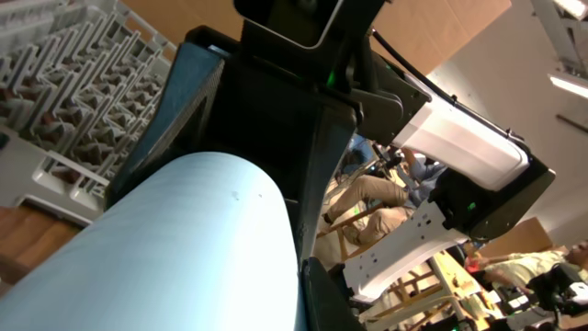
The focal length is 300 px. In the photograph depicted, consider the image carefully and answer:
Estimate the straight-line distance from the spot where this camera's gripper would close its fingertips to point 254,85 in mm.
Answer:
90

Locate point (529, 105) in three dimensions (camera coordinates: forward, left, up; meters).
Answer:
(3.444, -2.720, 0.711)

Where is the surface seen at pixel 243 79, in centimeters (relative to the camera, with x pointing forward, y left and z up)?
(14.4, 2.5, 4.2)

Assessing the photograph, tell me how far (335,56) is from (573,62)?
13.293 ft

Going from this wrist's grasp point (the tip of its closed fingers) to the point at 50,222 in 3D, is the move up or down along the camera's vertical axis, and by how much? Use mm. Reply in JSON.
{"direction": "down", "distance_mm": 37}

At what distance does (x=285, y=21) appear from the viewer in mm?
133

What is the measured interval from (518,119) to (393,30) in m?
3.62

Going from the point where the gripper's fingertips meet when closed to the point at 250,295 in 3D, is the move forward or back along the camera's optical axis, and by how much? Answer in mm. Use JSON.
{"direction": "back", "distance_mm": 42}

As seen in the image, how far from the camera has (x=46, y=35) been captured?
51.3 cm

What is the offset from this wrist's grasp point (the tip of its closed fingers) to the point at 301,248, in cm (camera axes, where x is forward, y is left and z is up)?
(0.9, -0.3, 0.5)

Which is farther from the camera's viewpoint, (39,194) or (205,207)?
(39,194)

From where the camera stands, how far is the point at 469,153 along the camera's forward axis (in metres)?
0.31

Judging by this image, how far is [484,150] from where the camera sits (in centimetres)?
30.9

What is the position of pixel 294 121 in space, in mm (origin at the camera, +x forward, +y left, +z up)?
(154, 1, 23)

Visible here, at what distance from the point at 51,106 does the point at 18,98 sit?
0.133 feet

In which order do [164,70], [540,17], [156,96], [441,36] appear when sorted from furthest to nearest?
1. [540,17]
2. [441,36]
3. [164,70]
4. [156,96]

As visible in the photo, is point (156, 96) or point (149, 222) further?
point (156, 96)

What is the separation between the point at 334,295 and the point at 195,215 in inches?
1.42

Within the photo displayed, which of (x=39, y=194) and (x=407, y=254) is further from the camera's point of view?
(x=407, y=254)

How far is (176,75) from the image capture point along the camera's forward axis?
127mm

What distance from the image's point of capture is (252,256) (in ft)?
0.21

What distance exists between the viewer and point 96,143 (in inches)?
18.43

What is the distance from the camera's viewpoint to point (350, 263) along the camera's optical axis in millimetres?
499

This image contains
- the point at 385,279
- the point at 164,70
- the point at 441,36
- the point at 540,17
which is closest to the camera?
the point at 385,279

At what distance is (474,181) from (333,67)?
0.926ft

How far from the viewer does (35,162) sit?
0.32 m
